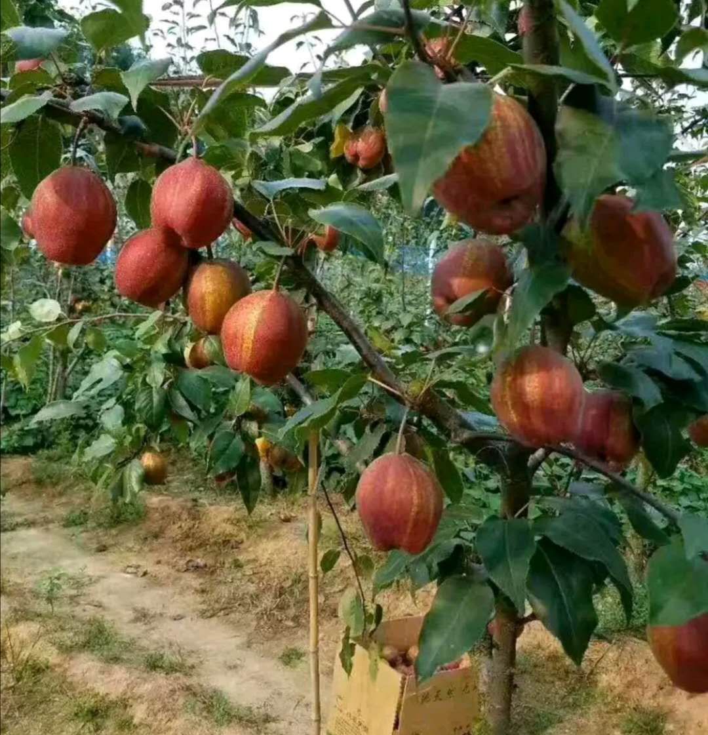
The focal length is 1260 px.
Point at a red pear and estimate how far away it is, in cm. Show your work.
Position in the image: (497, 174)
Endpoints: (474, 228), (526, 110)
Size in the image = √((526 − 474)² + (228 − 110)²) = 129 px
Physical size ≈ 9.0 cm
Depth = focal length × physical size / size in the image = 1260 × 9.0 / 129 = 87.9 cm
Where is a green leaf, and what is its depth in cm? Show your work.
Position in the image: (431, 126)
Endpoints: (406, 208), (442, 84)
Size in the image = √((442 − 406)² + (208 − 84)²) = 129 px
Physical size ≈ 8.3 cm
Depth = focal length × physical size / size in the image = 1260 × 8.3 / 129 = 81.1 cm
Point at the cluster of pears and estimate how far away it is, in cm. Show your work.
Position in the image: (170, 265)
Endpoints: (44, 178), (304, 344)
Size in the image = √((304 − 44)² + (344 − 178)²) = 308 px
Physical size ≈ 27.7 cm
Depth = focal length × physical size / size in the image = 1260 × 27.7 / 308 = 113.3 cm
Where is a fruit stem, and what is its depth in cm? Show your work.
Position in the image: (77, 139)
Endpoints: (71, 164), (84, 117)
Size in the image = √((84 − 71)² + (164 − 117)²) = 49 px
Physical size ≈ 4.3 cm
Depth = focal length × physical size / size in the image = 1260 × 4.3 / 49 = 110.6 cm
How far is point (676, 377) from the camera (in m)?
1.139
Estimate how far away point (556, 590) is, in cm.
113.3
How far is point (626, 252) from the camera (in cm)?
95.1
